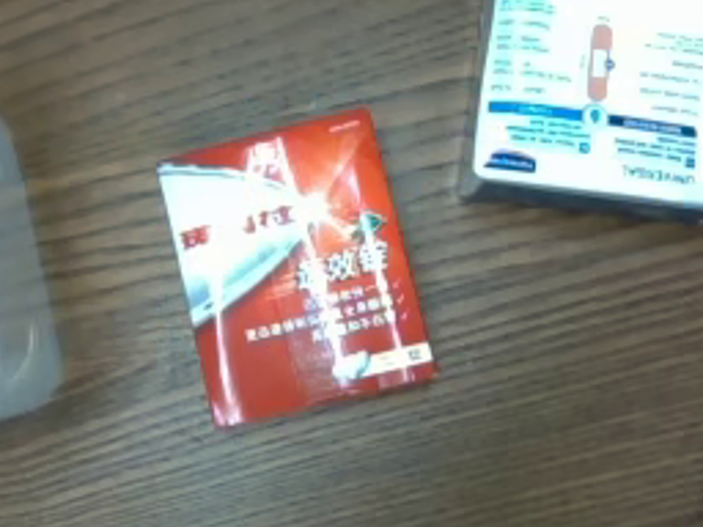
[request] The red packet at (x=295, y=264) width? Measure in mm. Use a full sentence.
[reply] The red packet at (x=295, y=264) measures 69 millimeters across.
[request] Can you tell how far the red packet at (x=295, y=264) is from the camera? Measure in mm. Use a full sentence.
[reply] Relative to the camera, the red packet at (x=295, y=264) sits at a depth of 276 millimeters.
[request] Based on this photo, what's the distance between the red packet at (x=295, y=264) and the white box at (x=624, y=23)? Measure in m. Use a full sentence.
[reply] In the real scene, the red packet at (x=295, y=264) and the white box at (x=624, y=23) are separated by 0.120 meters, point to point.
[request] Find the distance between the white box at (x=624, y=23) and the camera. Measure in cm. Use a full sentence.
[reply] The white box at (x=624, y=23) has a depth from the camera of 26.2 centimeters.
